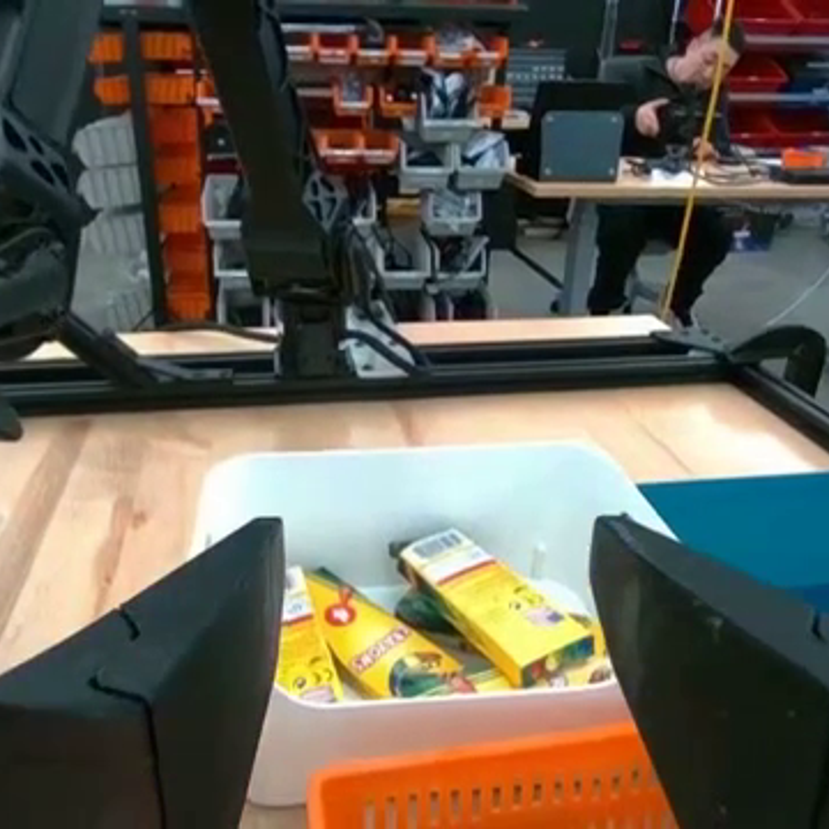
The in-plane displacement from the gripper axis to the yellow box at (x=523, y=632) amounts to 2.2 inches to the right and 5.2 inches down.
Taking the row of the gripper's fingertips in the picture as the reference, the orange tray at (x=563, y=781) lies below it.
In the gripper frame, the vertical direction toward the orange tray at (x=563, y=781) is down.
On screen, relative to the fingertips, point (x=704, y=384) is higher.
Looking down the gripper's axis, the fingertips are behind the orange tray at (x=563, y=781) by 3.6 inches.
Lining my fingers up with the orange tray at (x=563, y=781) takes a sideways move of 2.2 inches to the right.
